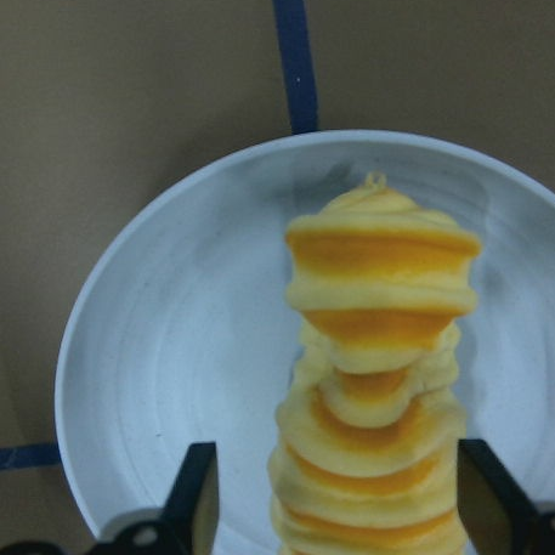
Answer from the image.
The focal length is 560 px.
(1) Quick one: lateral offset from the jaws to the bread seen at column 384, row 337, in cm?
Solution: 1.3 cm right
